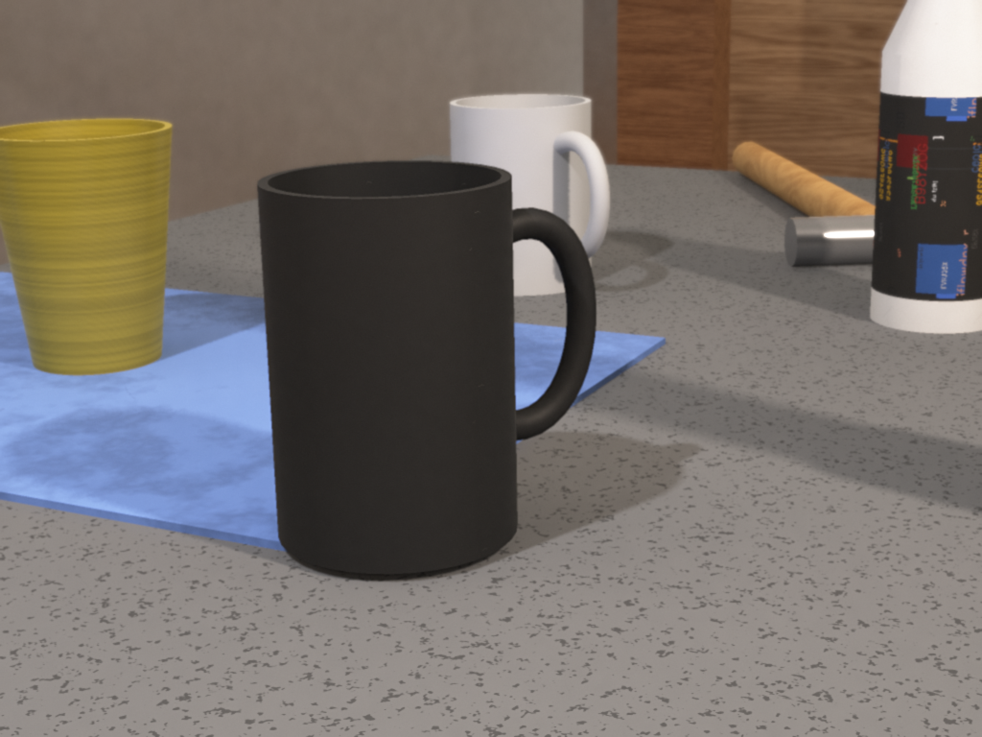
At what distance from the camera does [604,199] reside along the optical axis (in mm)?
768

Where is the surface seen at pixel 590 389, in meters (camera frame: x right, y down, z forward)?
(0.040, 0.008, 0.631)

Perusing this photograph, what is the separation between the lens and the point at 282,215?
435mm

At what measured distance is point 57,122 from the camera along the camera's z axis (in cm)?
69.5

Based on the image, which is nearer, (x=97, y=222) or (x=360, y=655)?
(x=360, y=655)

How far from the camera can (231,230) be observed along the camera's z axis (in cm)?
100.3

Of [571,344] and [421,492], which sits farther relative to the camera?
[571,344]

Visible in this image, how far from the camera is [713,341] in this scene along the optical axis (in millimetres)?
710

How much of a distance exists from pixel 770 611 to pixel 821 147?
2.576m

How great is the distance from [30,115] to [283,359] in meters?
3.606

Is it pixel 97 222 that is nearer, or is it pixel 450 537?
pixel 450 537

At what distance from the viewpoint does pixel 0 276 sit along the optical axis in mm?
865

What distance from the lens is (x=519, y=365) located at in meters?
0.666

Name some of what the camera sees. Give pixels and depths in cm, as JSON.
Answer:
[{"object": "mug", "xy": [404, 358], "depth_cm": 43.4}]

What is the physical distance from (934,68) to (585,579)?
0.346 meters

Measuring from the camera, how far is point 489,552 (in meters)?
0.463

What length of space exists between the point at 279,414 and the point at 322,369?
0.027 m

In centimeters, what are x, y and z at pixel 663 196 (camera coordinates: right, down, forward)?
(12.1, -12.1, 110.0)
